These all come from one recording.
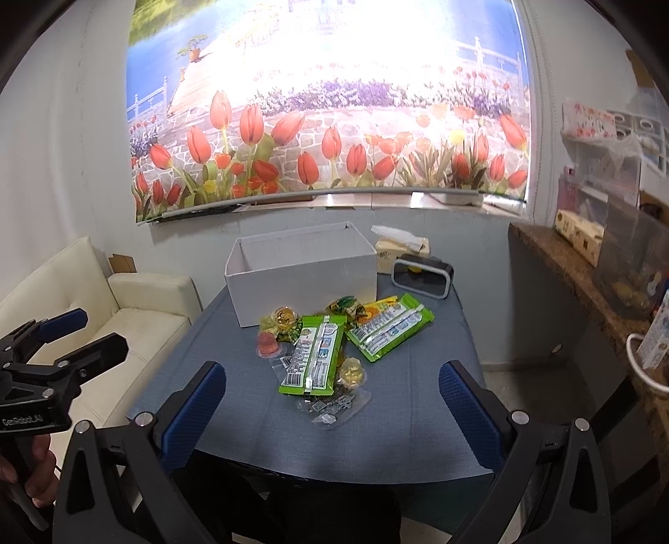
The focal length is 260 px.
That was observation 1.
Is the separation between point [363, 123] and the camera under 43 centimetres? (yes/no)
no
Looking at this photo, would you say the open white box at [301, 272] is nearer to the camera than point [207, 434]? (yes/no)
no
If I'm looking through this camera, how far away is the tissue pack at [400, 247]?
The tissue pack at [400, 247] sits 58.9 centimetres from the camera.
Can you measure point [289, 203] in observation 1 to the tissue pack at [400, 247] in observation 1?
The 3D distance between point [289, 203] in observation 1 and the tissue pack at [400, 247] in observation 1 comes to 43.5 centimetres.
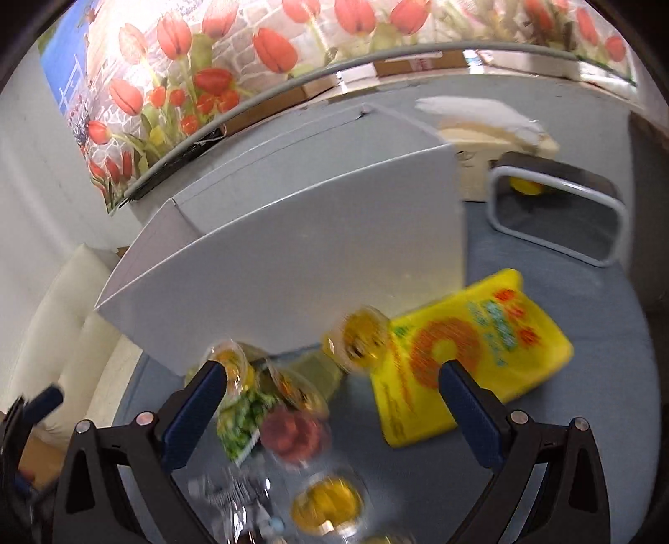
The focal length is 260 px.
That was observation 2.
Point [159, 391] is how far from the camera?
The camera is separated from point [159, 391] by 22.8 centimetres.
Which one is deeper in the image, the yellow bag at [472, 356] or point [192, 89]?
Between the yellow bag at [472, 356] and point [192, 89], the one that lies farther from the camera is point [192, 89].
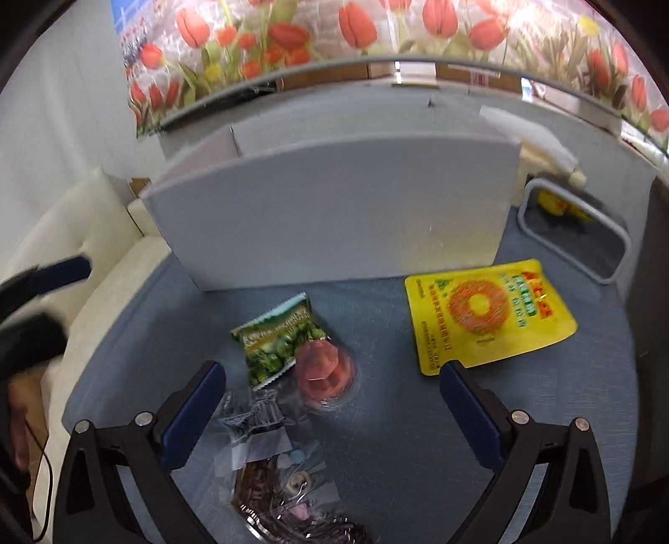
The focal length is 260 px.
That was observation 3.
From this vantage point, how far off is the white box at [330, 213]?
The depth of the white box at [330, 213] is 16.7 centimetres.
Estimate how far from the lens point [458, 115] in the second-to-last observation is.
The distance from the camera to point [458, 115] in the second-to-last observation is 18.1 centimetres.
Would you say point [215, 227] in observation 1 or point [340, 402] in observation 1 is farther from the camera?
Between point [215, 227] in observation 1 and point [340, 402] in observation 1, the one lying at greater depth is point [215, 227] in observation 1.
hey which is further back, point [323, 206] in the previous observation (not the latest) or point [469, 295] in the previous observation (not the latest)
Ranking point [323, 206] in the previous observation (not the latest) and point [469, 295] in the previous observation (not the latest) by depth, the farther comes out as point [469, 295] in the previous observation (not the latest).
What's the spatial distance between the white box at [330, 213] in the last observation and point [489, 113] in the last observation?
The direct distance between the white box at [330, 213] in the last observation and point [489, 113] in the last observation works out to 23.9 centimetres.
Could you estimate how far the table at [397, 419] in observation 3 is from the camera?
The table at [397, 419] in observation 3 appears at a camera distance of 13.8 centimetres.
